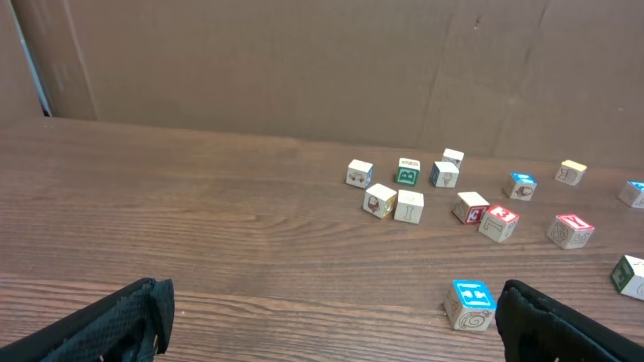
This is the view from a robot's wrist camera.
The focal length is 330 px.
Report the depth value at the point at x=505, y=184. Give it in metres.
About 0.509 m
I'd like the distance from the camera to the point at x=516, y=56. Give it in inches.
About 21.4 in
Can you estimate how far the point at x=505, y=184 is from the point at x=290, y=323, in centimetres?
About 40.7 cm
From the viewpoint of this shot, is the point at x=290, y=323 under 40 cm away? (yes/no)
Yes
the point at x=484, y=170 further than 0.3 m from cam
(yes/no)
Yes
